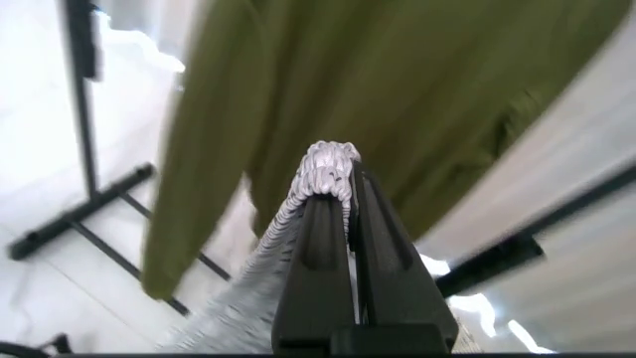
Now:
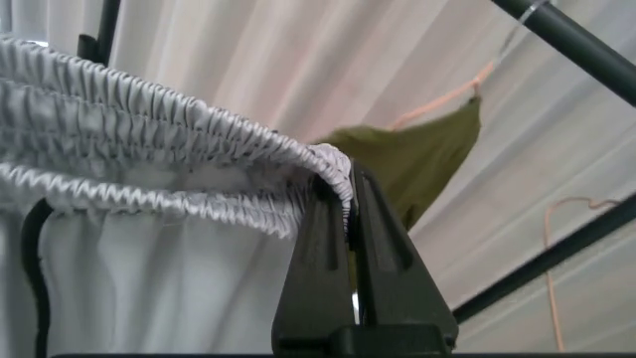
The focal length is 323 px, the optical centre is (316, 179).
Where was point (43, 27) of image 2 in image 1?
out of view
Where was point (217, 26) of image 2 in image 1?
out of view
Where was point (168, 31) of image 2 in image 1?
out of view
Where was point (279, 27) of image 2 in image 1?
out of view
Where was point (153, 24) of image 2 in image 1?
out of view
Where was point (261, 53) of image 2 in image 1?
out of view
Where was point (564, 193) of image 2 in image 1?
out of view
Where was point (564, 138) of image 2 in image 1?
out of view
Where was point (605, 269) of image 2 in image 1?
out of view
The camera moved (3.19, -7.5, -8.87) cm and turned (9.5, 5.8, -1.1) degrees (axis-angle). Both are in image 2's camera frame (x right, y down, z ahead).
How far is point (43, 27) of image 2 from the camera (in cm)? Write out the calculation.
Same point in image 1: out of view, so can't triangulate
Estimated depth ≈ 133.9 cm
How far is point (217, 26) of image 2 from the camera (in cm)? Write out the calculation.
Same point in image 1: out of view, so can't triangulate
Estimated depth ≈ 109.6 cm
